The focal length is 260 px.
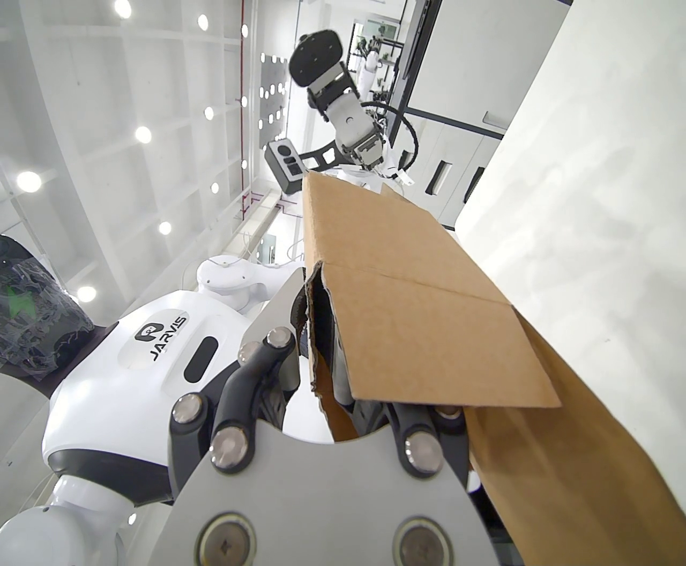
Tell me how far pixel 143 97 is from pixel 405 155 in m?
4.418

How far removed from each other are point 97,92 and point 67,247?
194.4 centimetres

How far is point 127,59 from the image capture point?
304.7 cm

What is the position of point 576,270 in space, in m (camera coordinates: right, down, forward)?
(0.326, -0.003, 0.325)

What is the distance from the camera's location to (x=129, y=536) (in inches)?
121.27

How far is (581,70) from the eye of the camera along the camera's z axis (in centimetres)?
36.3

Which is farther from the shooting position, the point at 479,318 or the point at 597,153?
the point at 597,153

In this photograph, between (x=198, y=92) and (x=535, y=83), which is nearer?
(x=535, y=83)

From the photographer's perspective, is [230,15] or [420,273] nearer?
[420,273]

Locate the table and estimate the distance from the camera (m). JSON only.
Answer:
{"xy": [590, 188], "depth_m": 0.324}

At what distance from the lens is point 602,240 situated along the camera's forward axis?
297 mm

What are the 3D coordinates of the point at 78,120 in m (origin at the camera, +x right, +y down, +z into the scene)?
(-2.961, -1.757, 2.719)

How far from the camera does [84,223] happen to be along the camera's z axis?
3.079 m

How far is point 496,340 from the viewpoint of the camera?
0.279 feet

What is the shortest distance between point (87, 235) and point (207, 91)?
3234 millimetres

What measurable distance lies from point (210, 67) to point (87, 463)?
6050 mm

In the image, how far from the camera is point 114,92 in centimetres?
302.2

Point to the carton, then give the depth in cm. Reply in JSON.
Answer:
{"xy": [418, 321], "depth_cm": 8.2}

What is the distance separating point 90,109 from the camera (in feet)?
9.224
